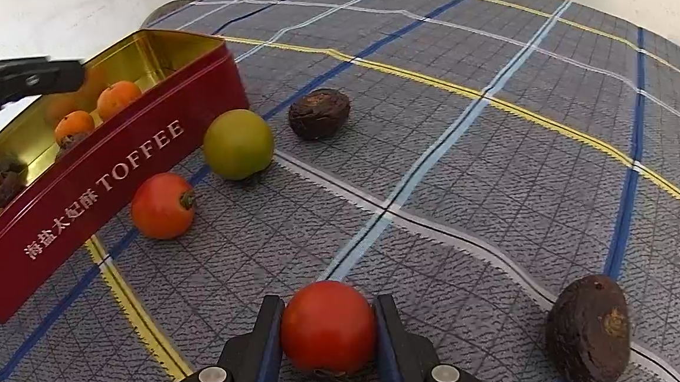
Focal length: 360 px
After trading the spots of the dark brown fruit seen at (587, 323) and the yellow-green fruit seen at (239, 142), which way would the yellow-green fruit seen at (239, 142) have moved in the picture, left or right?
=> Right.
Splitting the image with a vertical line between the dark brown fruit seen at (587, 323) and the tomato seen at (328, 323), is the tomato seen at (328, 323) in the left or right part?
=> Left.
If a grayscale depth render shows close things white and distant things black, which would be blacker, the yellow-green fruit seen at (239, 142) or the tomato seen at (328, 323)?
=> The yellow-green fruit.
